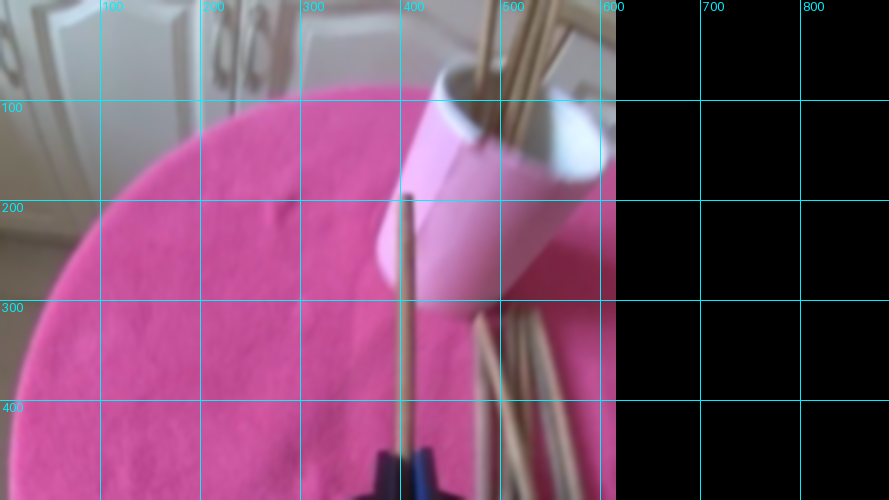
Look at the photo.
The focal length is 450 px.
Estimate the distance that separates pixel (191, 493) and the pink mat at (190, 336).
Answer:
Approximately 7.3 cm.
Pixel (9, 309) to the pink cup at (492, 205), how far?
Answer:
approx 118.5 cm
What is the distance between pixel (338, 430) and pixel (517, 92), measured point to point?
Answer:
It's about 17.9 cm.
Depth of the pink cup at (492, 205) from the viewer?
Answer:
The pink cup at (492, 205) sits about 16.8 cm away.
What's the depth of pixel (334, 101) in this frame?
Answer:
It's 33.9 cm away.
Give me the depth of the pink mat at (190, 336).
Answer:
About 21.0 cm.
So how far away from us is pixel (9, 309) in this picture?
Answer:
Close to 98.4 cm.
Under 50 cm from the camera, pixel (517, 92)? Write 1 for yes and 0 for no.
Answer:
1
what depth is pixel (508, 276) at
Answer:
20.9 cm.
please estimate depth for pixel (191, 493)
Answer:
Pixel (191, 493) sits about 16.6 cm away.
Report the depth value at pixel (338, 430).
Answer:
Looks like 18.8 cm.
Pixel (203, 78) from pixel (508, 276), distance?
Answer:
They're about 57.5 cm apart.
